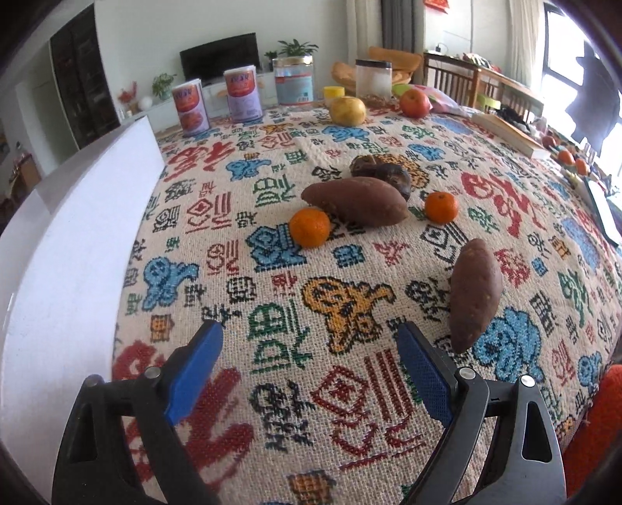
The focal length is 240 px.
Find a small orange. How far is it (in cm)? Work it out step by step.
Location: (310, 225)
Edge pixels: (289, 231), (330, 223)
Size in pixels = sqrt((330 - 289)**2 + (231 - 223)**2) = 42 px
Physical size ~ 3.1 cm
Distance = focal length * physical size / size in pixels = 240 * 3.1 / 42 = 17.7 cm
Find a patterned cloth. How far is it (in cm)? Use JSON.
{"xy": [310, 411], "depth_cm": 11.2}
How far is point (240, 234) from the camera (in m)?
0.206
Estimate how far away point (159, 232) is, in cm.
21.9
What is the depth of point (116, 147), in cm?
18.7
